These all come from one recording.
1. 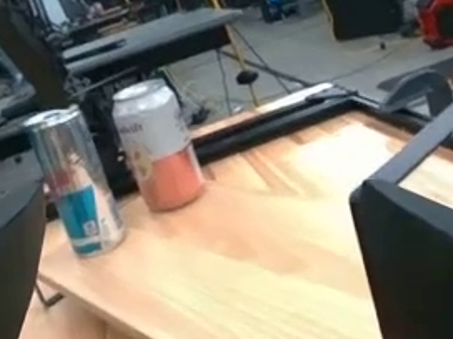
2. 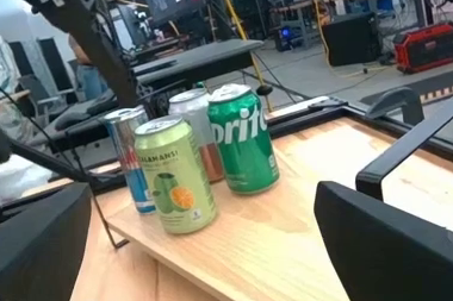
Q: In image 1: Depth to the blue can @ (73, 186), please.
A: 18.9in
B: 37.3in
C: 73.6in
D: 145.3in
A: A
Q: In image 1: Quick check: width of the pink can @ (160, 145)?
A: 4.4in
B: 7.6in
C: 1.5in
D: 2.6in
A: D
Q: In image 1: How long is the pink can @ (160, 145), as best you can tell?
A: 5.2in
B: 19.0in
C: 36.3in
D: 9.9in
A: A
